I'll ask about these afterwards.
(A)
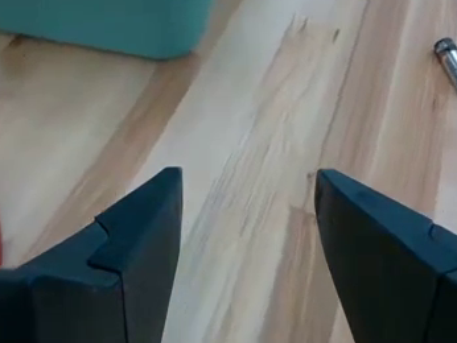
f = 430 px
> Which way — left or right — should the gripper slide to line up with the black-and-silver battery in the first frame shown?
right
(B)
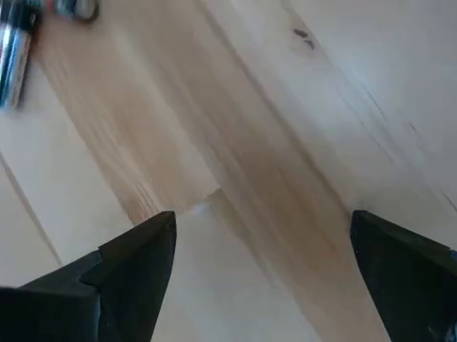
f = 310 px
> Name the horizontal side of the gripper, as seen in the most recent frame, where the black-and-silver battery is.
left
